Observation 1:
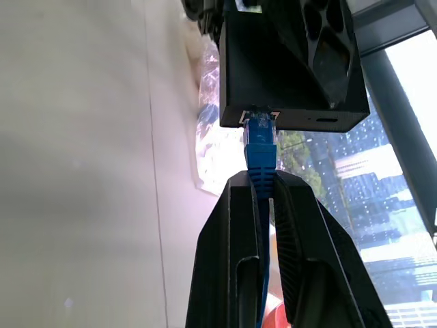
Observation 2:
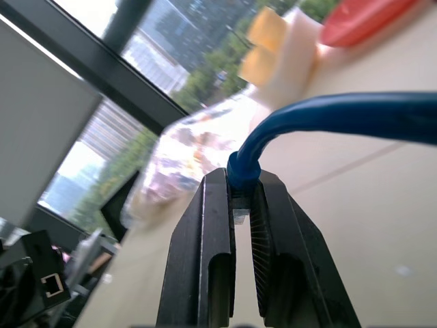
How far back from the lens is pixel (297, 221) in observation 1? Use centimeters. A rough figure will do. 7 cm
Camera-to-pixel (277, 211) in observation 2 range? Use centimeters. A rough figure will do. 7 cm
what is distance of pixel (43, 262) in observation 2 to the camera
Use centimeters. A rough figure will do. 18 cm
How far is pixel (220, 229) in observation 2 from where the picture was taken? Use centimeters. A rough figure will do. 7 cm
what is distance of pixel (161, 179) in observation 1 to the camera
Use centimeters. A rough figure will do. 31 cm
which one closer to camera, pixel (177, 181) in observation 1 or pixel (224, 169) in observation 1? Pixel (177, 181) in observation 1
